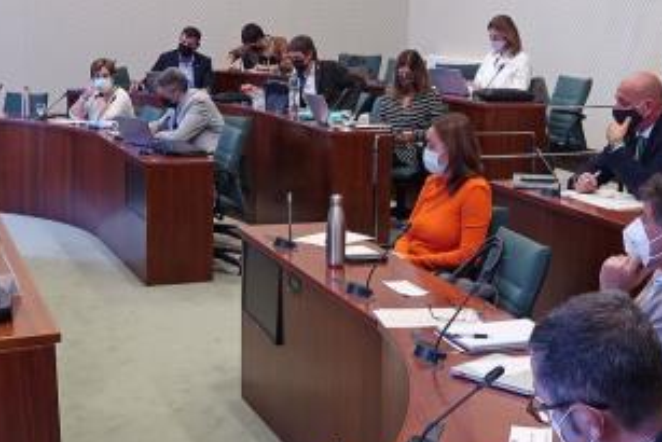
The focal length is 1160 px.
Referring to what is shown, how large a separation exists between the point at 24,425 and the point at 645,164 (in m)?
2.86

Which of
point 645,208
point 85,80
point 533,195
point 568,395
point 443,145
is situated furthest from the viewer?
point 85,80

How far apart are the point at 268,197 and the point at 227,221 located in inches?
15.7

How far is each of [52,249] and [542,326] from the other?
6313 mm

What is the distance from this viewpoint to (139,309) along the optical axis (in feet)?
20.1

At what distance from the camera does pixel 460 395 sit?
2686 mm

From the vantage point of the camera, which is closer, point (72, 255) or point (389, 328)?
point (389, 328)

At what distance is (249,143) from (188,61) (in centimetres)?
219

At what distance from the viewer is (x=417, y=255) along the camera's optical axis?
452cm

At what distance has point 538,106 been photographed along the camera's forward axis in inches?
305

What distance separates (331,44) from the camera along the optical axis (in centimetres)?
1202

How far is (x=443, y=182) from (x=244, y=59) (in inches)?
249

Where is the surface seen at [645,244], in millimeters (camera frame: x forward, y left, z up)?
(2842, -782, -59)

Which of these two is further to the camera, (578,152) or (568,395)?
(578,152)

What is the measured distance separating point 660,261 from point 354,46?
9523 millimetres

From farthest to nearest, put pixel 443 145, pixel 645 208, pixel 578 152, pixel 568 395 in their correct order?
1. pixel 578 152
2. pixel 443 145
3. pixel 645 208
4. pixel 568 395

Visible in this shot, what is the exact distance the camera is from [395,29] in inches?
482

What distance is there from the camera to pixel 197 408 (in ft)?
15.2

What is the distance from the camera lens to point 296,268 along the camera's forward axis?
4071 mm

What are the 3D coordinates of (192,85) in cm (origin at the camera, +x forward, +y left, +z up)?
(961, 112, 111)

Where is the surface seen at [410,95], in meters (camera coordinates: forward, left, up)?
(7.32, -0.51, 0.79)

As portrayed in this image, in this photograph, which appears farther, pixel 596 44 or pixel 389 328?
pixel 596 44

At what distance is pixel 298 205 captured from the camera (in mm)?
7634
